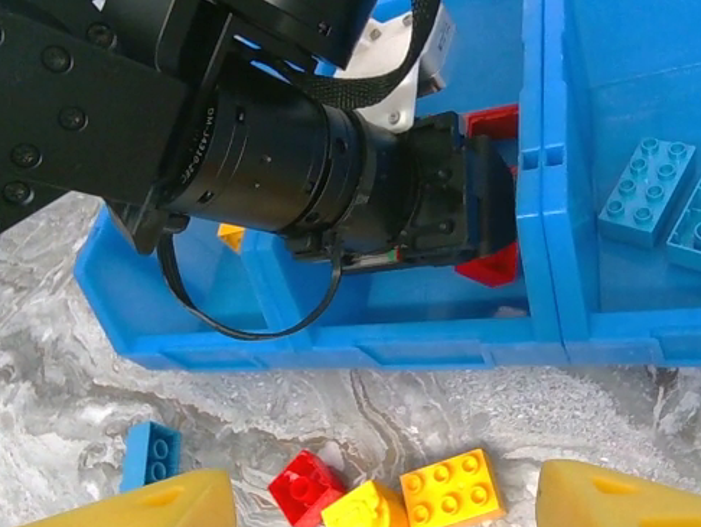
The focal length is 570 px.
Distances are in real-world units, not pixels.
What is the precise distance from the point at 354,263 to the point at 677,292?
181 millimetres

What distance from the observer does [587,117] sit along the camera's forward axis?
35.4 cm

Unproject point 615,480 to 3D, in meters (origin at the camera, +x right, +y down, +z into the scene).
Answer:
(0.039, 0.032, 0.079)

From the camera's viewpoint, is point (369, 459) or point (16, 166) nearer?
point (16, 166)

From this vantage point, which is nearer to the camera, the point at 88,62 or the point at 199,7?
the point at 88,62

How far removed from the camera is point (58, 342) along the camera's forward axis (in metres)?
0.54

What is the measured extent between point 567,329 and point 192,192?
0.590ft

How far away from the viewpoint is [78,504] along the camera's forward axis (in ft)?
1.39

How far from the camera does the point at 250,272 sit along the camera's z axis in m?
0.31

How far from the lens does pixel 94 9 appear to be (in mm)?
136

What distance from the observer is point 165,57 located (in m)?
0.15

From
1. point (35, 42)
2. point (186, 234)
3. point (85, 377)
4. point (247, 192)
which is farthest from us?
point (85, 377)

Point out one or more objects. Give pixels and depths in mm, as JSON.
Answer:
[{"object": "orange brick", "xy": [452, 491], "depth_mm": 285}, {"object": "red brick", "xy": [302, 487], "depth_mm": 327}]

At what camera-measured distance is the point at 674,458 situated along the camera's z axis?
26.3cm

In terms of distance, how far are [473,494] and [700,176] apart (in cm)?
21.3

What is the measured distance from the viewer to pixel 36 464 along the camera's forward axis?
0.47 metres

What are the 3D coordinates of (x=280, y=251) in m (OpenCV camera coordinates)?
(-0.037, -0.006, 0.305)

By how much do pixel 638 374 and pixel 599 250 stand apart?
8.0 cm
